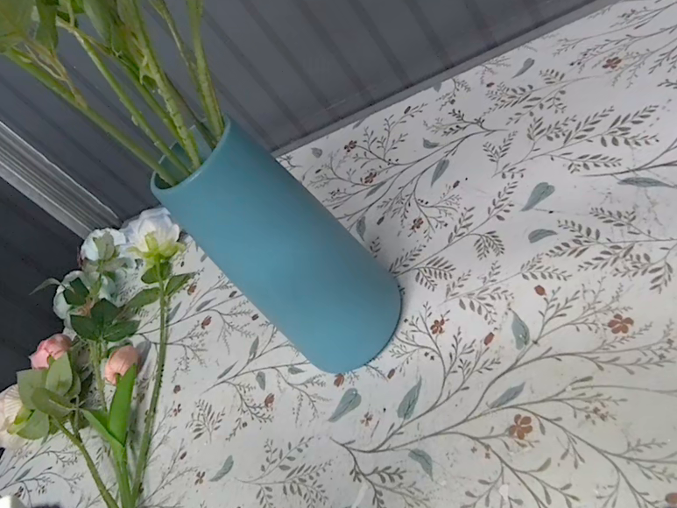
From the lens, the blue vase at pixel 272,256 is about 0.416 m away.
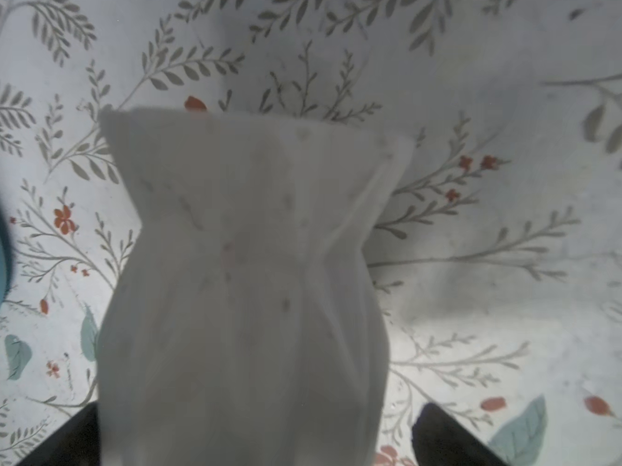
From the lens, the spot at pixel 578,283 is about 0.115 m away.
